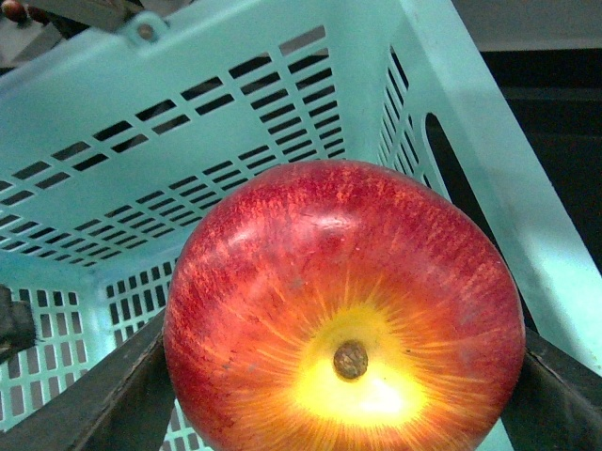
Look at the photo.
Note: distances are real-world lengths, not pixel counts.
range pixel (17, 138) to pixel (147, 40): 9.4 centimeters
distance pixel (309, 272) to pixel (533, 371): 5.2 centimeters
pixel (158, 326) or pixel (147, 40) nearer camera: pixel (158, 326)
